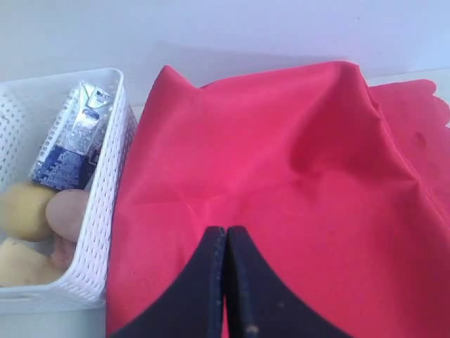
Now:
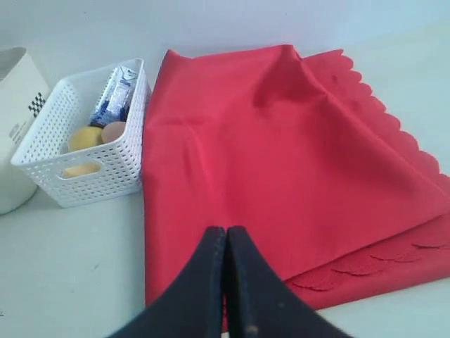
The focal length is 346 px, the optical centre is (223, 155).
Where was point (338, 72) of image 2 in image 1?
[427, 128]
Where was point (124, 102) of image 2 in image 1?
[87, 146]
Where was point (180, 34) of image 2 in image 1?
[185, 32]
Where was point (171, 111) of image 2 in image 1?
[161, 178]
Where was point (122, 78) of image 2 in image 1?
[86, 106]
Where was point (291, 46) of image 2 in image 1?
[356, 67]
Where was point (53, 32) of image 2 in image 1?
out of view
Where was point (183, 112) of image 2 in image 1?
[181, 179]
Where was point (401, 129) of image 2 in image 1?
out of view
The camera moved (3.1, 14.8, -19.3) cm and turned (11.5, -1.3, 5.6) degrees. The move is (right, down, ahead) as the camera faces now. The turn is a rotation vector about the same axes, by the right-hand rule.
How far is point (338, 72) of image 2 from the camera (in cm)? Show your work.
Match in image 1: (427, 128)
Lens distortion: small
With the camera's turn undone = (427, 128) rotated by (-11.5, 1.3, -5.6) degrees = (437, 177)
Disparity in y = 177 - 72 = 105 px
Pixels from centre = 177 - 155 = 22 px
Depth = (focal length × move down - pixels from centre × move ahead) / disparity = (346 × 14.8 - 22 × (-19.3)) / 105 = (5120.8 - (-424.6)) / 105 = 5545.4 / 105 = 52.8 cm
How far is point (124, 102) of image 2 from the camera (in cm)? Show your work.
Match in image 1: (87, 146)
Lens distortion: small
With the camera's turn undone = (87, 146) rotated by (-11.5, 1.3, -5.6) degrees = (97, 229)
Disparity in y = 229 - 102 = 127 px
Pixels from centre = 229 - 155 = 74 px
Depth = (focal length × move down - pixels from centre × move ahead) / disparity = (346 × 14.8 - 74 × (-19.3)) / 127 = (5120.8 - (-1428.2)) / 127 = 6549 / 127 = 51.6 cm
